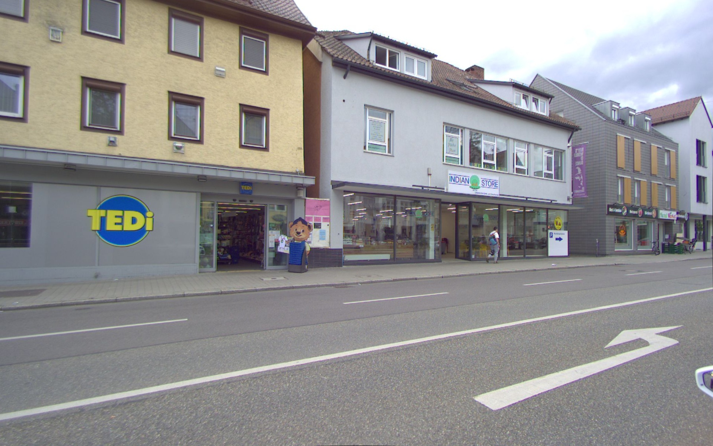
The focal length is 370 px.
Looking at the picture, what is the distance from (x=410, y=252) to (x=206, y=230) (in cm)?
936

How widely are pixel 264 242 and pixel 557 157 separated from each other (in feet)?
63.8

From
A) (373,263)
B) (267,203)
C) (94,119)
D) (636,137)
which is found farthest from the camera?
(636,137)

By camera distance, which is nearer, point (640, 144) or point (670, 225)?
point (640, 144)

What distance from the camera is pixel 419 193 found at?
16892 millimetres

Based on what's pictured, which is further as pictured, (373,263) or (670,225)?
(670,225)

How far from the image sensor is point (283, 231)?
14.2 m

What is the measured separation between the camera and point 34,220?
1004 centimetres

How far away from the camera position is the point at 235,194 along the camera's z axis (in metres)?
13.1

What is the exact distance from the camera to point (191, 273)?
1139cm

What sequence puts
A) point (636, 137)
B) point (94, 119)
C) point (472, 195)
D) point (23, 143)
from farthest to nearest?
point (636, 137)
point (472, 195)
point (94, 119)
point (23, 143)

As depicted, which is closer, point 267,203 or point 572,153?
point 267,203

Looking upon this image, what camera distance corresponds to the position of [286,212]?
46.1 ft

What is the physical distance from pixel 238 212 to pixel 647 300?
19614 mm

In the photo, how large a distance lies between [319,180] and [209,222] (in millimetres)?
4765

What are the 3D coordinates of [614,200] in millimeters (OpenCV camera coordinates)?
(18065, -1714, 25849)

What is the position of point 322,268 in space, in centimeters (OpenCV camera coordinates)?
(-137, 152, 1340)

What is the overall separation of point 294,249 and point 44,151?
7351 mm

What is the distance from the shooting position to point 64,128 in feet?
34.2

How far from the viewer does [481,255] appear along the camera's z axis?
58.4ft

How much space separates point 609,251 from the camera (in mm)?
25654

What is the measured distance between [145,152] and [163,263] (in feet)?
11.1

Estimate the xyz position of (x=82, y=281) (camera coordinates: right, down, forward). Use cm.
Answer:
(-746, 145, 987)
